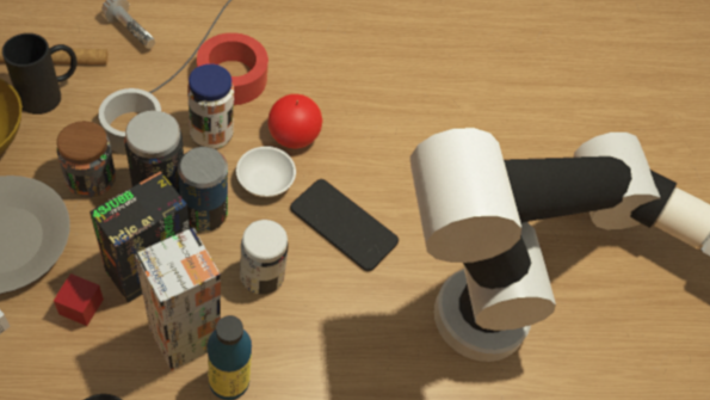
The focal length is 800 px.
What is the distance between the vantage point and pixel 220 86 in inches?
43.75

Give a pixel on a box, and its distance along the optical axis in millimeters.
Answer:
(180, 296), 862 millimeters

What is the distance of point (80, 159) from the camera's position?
1.054m

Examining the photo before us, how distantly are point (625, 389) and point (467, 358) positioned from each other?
0.211 meters

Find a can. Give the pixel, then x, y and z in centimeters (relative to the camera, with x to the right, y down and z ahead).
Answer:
(204,188), at (-19.5, -1.5, 103.0)

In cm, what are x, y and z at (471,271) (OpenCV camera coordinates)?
(13.3, 8.2, 93.1)

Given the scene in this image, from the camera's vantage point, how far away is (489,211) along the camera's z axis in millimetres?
773

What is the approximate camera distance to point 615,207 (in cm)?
112.6

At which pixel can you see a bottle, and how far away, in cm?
(229, 358), 90.3 cm

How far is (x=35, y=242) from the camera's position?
1079mm

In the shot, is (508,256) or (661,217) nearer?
(508,256)

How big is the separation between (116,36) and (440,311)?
70.0 centimetres

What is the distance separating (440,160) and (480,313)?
243 mm

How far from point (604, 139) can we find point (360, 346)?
0.453 metres

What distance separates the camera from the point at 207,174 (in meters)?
1.036

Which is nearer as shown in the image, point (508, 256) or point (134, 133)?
point (508, 256)

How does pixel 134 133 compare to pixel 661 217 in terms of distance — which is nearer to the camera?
pixel 134 133

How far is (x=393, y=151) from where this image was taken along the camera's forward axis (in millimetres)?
1250

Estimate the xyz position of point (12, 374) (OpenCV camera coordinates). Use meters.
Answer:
(-0.427, 0.218, 0.984)

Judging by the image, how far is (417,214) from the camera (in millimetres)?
1193

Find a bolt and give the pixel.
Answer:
[119,13]
